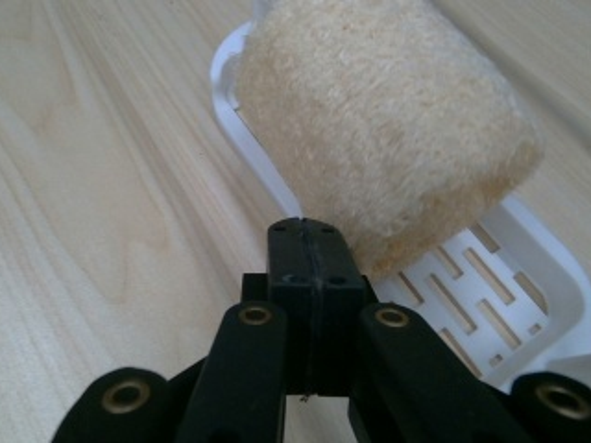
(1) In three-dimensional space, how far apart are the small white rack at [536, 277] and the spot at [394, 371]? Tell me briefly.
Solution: Straight line: 4.3 inches.
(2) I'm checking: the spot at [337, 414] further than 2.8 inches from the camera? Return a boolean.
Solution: true
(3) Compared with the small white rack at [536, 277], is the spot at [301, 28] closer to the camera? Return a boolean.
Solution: true
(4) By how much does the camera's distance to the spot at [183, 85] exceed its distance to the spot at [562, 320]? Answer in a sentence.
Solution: It's 1.3 inches deeper.
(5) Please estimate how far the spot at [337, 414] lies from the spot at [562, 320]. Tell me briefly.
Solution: Roughly 3.1 inches.
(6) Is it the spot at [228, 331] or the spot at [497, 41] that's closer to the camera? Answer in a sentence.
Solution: The spot at [228, 331] is closest.
